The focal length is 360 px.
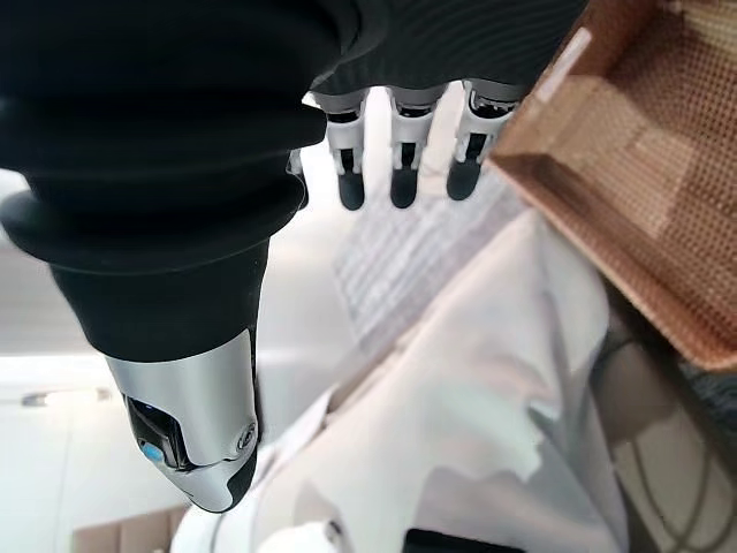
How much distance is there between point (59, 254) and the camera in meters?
0.047

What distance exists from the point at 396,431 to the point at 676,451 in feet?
0.857

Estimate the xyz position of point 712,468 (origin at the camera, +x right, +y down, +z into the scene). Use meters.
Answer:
(0.319, 0.158, 0.315)

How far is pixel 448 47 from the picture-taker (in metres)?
0.091

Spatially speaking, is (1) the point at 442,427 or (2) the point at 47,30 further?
(1) the point at 442,427

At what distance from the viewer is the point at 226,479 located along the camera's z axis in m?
0.077

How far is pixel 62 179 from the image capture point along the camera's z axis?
45 mm

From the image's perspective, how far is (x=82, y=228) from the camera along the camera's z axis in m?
0.048

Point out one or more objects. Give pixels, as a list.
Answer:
- basket (645, 173)

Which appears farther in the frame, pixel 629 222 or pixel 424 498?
pixel 629 222

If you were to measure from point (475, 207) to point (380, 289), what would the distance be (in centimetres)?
39.7

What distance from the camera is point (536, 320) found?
395 mm

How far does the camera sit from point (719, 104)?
0.386 metres

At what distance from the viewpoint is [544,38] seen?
91mm

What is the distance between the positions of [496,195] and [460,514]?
634mm

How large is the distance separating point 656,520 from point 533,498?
0.114m

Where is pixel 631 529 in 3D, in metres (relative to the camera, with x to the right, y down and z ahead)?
(0.258, 0.222, 0.332)

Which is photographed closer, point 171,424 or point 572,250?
point 171,424
